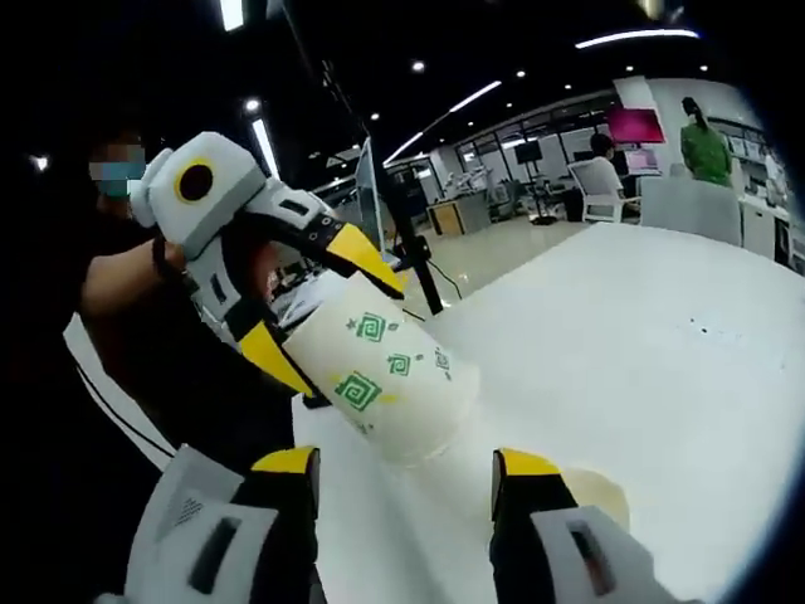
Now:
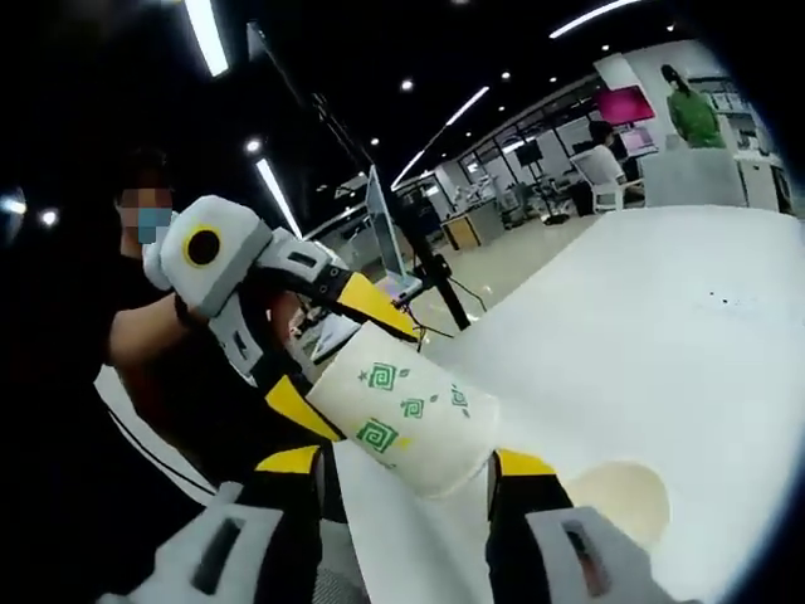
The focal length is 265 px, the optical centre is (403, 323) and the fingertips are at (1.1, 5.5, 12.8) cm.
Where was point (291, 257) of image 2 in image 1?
[283, 204]
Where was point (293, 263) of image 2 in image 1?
[285, 210]
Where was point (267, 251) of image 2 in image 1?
[258, 196]
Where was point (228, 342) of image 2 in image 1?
[204, 285]
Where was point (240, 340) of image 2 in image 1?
[218, 283]
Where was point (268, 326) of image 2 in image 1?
[248, 274]
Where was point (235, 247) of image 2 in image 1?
[228, 187]
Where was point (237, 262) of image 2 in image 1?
[226, 203]
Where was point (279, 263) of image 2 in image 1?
[270, 209]
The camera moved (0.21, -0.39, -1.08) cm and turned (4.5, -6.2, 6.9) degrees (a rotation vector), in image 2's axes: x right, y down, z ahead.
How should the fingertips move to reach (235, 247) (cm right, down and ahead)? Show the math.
Match in image 1: (228, 187)
Lens distortion: too large to triangulate
Estimated depth ≈ 14.2 cm
Right of the camera ≈ -10.9 cm
Down from the camera ≈ -5.0 cm
From the fingertips = (right, down, depth) - fingertips = (-10.9, -5.0, 14.2) - (1.1, 5.5, 12.8) = (-12.0, -10.5, 1.4) cm
Would closing now pinch that exact spot? no
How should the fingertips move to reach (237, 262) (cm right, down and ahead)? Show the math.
Match in image 1: (226, 203)
Lens distortion: too large to triangulate
Estimated depth ≈ 14.9 cm
Right of the camera ≈ -11.2 cm
Down from the camera ≈ -4.1 cm
From the fingertips = (right, down, depth) - fingertips = (-11.2, -4.1, 14.9) - (1.1, 5.5, 12.8) = (-12.3, -9.6, 2.1) cm
Would closing now pinch that exact spot? no
